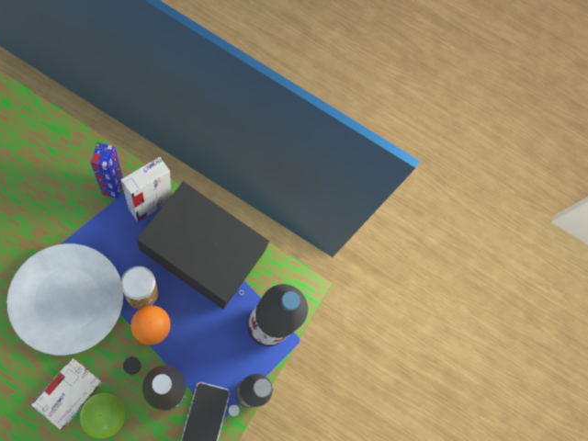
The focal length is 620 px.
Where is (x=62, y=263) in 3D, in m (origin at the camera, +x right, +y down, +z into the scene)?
(-0.491, 0.091, 1.282)

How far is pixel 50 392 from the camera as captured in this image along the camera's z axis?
46.76 inches

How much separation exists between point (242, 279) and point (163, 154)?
92.3cm

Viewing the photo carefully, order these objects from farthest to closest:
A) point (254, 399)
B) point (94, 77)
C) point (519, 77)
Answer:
point (519, 77) → point (94, 77) → point (254, 399)

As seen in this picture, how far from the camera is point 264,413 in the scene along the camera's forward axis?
1.850 metres

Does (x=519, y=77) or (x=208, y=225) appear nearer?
(x=208, y=225)

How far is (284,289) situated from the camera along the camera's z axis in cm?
108.4

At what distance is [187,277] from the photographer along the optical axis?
49.23 inches

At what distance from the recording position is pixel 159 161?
1.204 m

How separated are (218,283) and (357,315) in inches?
33.42

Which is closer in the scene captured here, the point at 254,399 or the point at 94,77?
the point at 254,399

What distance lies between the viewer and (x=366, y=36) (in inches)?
91.44

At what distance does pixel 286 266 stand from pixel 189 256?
0.234 m

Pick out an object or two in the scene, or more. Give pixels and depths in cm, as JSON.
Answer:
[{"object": "box", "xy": [66, 393], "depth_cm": 119.2}, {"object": "bottle", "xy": [254, 390], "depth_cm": 106.4}, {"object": "plate", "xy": [64, 299], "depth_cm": 126.5}]

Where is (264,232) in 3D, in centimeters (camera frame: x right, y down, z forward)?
(-9.9, 4.1, 202.2)

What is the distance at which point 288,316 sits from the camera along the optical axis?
1060 millimetres

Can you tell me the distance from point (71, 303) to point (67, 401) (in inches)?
7.77

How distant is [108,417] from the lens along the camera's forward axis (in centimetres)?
114.8
